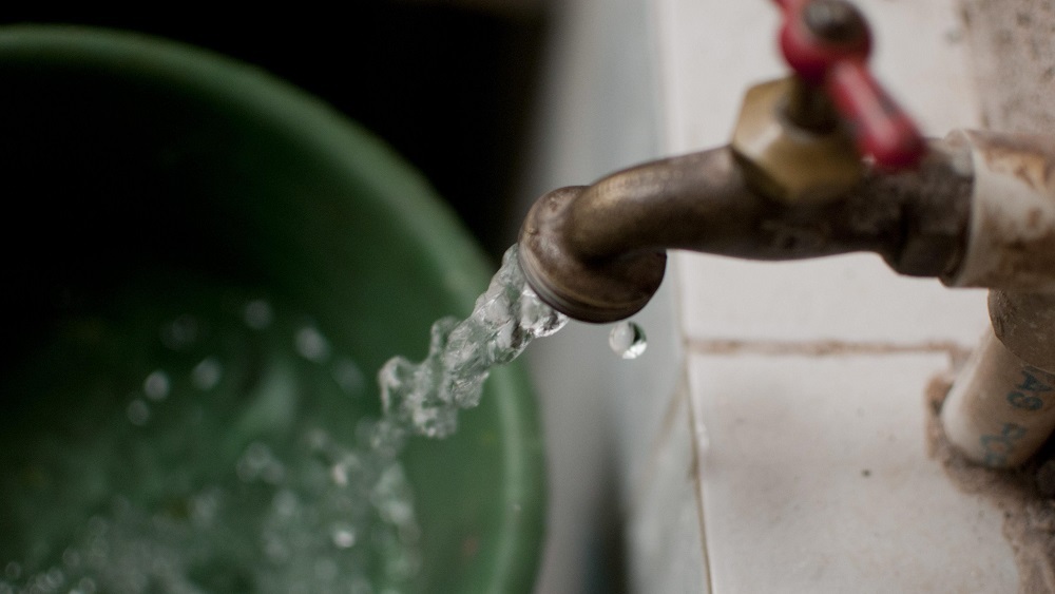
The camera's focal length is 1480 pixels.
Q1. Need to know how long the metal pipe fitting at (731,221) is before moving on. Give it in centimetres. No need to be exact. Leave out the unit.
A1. 9

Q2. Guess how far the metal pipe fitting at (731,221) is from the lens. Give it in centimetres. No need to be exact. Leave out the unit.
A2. 29

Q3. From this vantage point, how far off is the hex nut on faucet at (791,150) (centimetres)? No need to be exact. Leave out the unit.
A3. 28

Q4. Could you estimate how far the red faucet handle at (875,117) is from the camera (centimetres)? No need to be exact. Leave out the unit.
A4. 26

